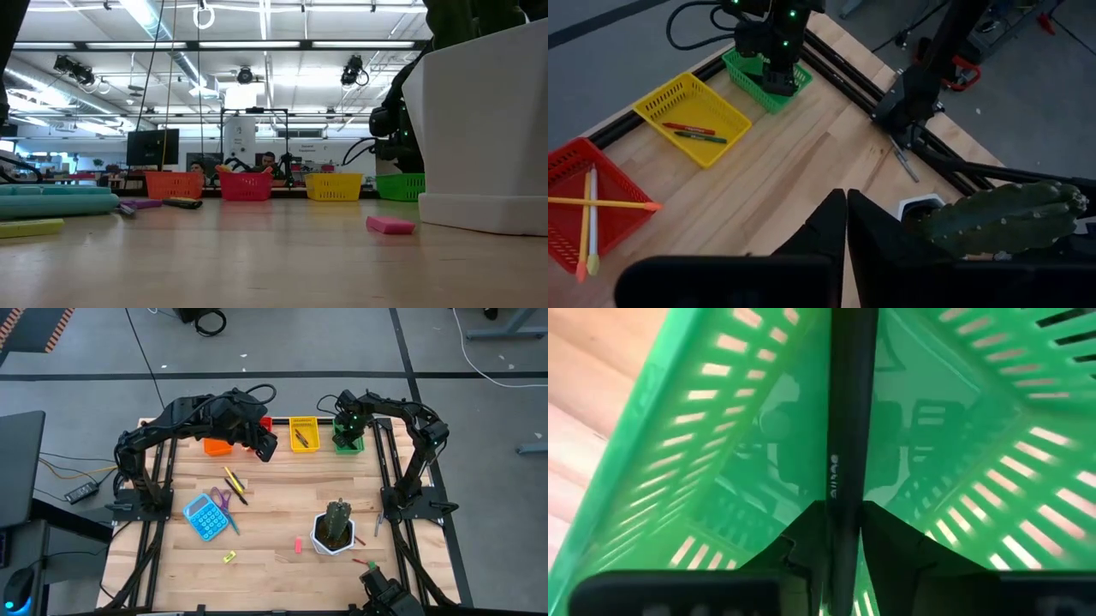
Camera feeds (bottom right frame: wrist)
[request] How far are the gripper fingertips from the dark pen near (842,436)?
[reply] 0.035 meters
